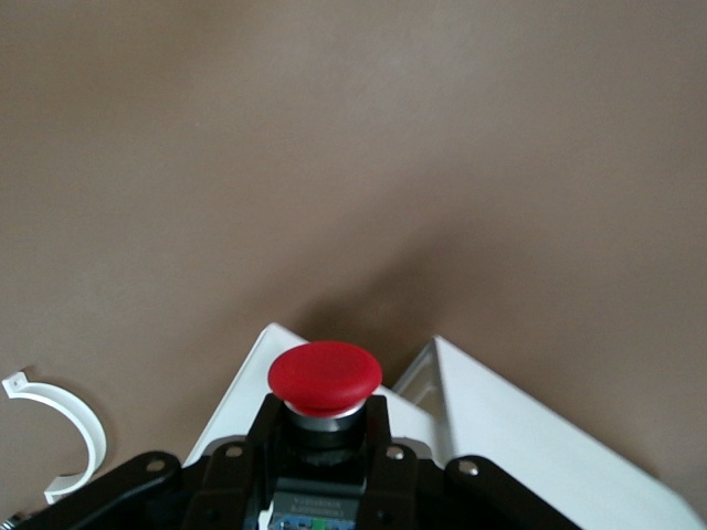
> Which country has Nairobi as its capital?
Kenya
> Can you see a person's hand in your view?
No
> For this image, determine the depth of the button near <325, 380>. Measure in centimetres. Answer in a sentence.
The button near <325, 380> is at a depth of 13.8 cm.
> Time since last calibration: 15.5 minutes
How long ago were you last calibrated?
I was last calibrated 15.5 minutes ago.
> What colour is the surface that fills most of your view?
Brownish beige
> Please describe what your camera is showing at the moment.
A round red button on a black mount sits at the bottom of the view, in front of two white angular pieces. A curved white part lies at the lower left. Behind them is a plain brownish surface with a soft shadow across it.
